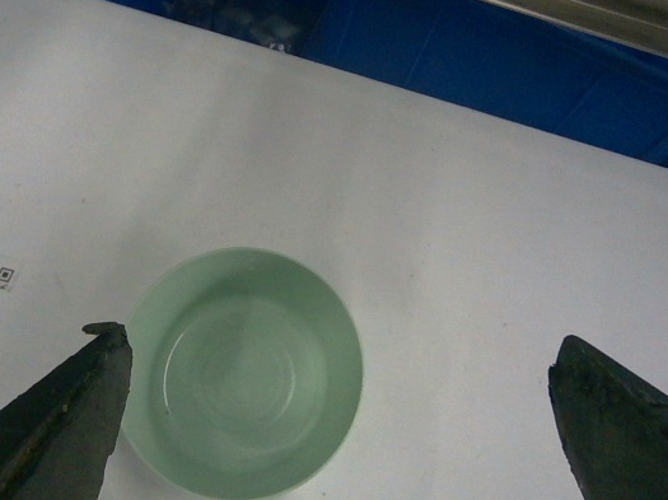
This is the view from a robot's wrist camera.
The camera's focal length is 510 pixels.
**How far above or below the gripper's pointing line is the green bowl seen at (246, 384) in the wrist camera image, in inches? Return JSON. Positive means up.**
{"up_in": -5.6}

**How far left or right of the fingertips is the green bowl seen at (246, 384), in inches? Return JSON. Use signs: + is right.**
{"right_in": -1.5}

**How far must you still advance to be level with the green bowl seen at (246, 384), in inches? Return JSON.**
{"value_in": 4.8}

